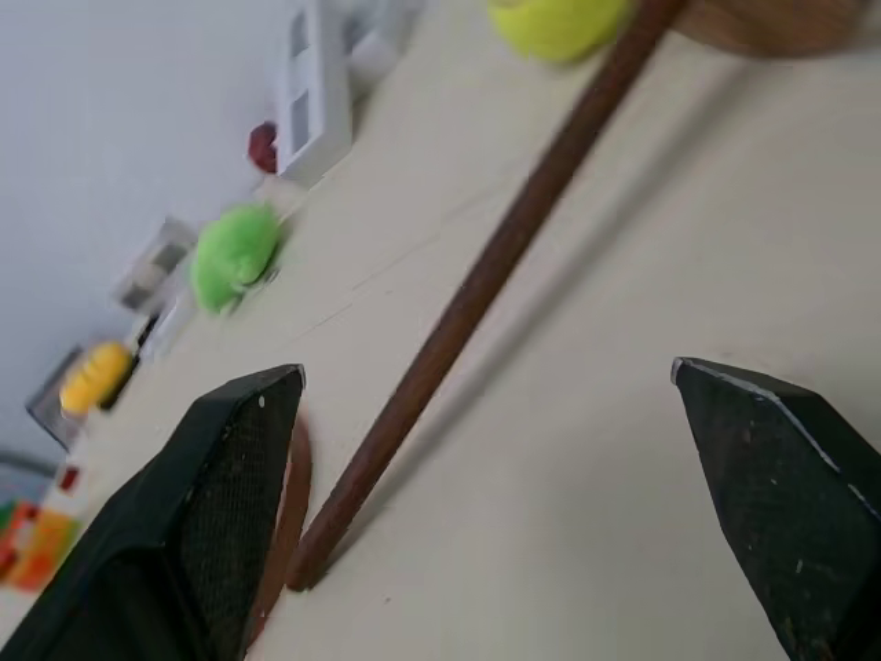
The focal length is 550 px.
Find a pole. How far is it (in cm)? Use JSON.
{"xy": [483, 284], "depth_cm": 16.4}
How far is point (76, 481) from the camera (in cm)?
65.4
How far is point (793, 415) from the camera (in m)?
0.069
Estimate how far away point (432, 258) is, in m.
0.269
